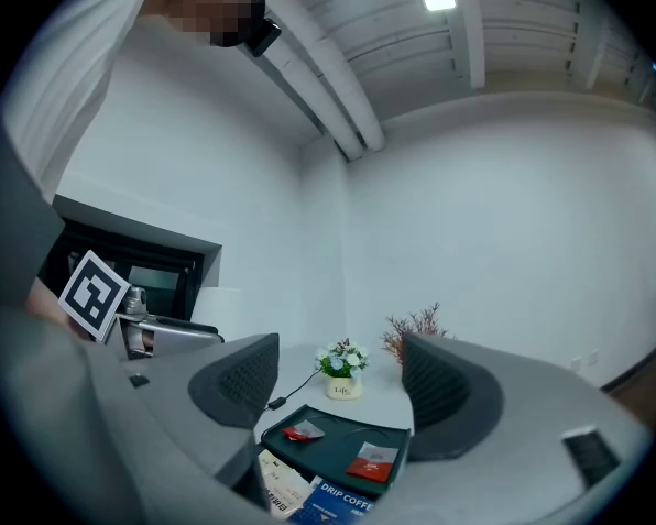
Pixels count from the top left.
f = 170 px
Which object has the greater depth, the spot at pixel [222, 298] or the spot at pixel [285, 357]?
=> the spot at pixel [285, 357]
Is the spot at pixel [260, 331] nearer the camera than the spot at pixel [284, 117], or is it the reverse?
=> the spot at pixel [260, 331]
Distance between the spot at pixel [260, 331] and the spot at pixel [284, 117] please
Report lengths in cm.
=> 168.0cm
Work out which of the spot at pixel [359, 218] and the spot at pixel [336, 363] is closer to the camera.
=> the spot at pixel [336, 363]
